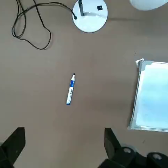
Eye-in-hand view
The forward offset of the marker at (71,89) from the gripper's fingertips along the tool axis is 419 mm.
